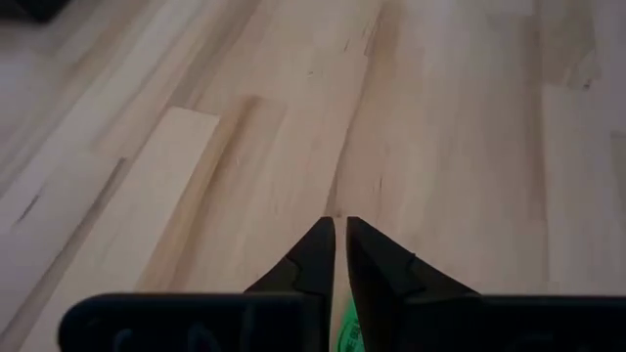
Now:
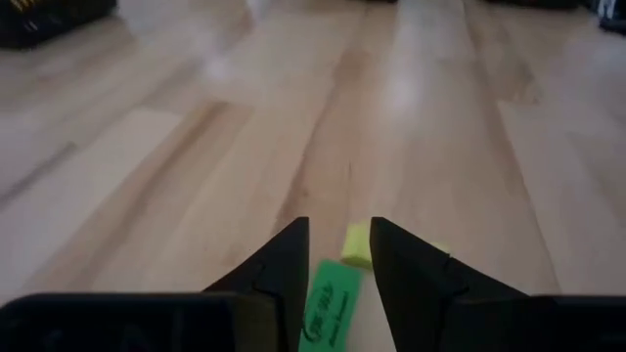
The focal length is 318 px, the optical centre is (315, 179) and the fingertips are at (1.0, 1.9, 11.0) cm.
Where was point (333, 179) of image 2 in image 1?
[364, 194]
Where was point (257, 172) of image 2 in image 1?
[296, 189]
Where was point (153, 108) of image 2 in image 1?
[187, 106]
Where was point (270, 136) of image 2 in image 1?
[305, 143]
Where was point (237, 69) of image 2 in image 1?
[264, 50]
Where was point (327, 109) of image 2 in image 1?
[360, 101]
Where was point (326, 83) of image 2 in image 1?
[359, 62]
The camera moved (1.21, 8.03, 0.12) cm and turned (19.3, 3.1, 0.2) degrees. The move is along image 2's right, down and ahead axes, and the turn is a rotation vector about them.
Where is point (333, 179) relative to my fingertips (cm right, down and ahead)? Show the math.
In image 1: (364, 194)
Lens distortion: small
Without the rotation = (364, 194) rotated by (-19.3, -3.1, -0.2) degrees = (350, 307)
Parallax in y = 307 - 179 = 128 px
Pixels from centre = 307 - 179 = 128 px
Depth = (focal length * move down - pixels from centre * move ahead) / parallax = (318 * 8.03 - 128 * 0.12) / 128 = (2553.54 - 15.36) / 128 = 2538.18 / 128 = 19.8 cm
Right of the camera = (x - centre x) * depth / focal length = (333 - 315) * 19.8 / 318 = 1.1 cm
Down from the camera = (y - centre y) * depth / focal length = (179 - 179) * 19.8 / 318 = 0.0 cm
Offset = (right, down, depth) - fingertips = (1.1, 0.0, 19.8) - (1.0, 1.9, 11.0) = (0.1, -1.9, 8.8) cm
Would closing now pinch that exact spot? no
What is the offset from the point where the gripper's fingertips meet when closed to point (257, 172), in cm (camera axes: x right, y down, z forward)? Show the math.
In image 1: (296, 189)
Lens distortion: small
Without the rotation = (296, 189) rotated by (-19.3, -3.1, -0.2) degrees = (277, 302)
Parallax in y = 302 - 172 = 130 px
Pixels from centre = 302 - 179 = 123 px
Depth = (focal length * move down - pixels from centre * move ahead) / parallax = (318 * 8.03 - 123 * 0.12) / 130 = (2553.54 - 14.76) / 130 = 2538.78 / 130 = 19.5 cm
Right of the camera = (x - centre x) * depth / focal length = (257 - 315) * 19.5 / 318 = -3.6 cm
Down from the camera = (y - centre y) * depth / focal length = (172 - 179) * 19.5 / 318 = -0.4 cm
Offset = (right, down, depth) - fingertips = (-3.6, -0.4, 19.5) - (1.0, 1.9, 11.0) = (-4.6, -2.3, 8.5) cm
Would closing now pinch that exact spot? no
